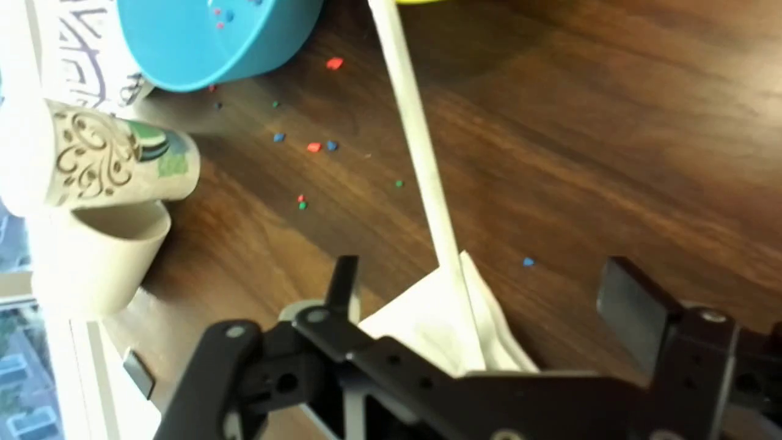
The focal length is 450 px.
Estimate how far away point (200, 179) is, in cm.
37.7
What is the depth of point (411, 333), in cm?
27.1
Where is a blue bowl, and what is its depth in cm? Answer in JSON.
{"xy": [191, 55], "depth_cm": 32.1}
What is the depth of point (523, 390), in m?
0.092
